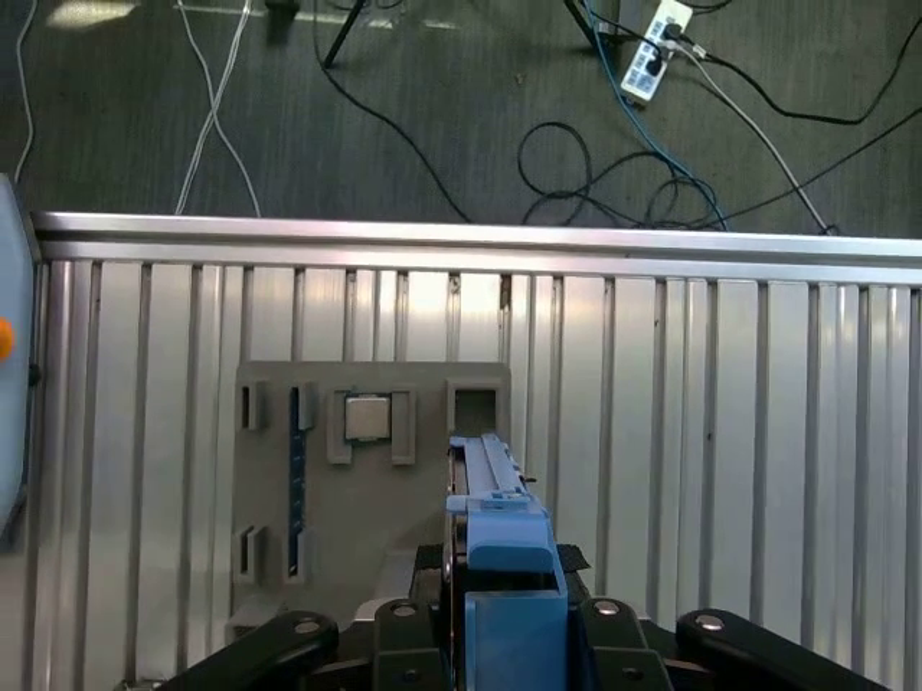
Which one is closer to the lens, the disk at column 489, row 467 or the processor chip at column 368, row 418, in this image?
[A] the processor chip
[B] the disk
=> B
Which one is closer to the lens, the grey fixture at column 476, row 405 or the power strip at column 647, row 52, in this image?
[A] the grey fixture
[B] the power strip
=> A
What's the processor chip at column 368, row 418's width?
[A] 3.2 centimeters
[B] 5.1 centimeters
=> A
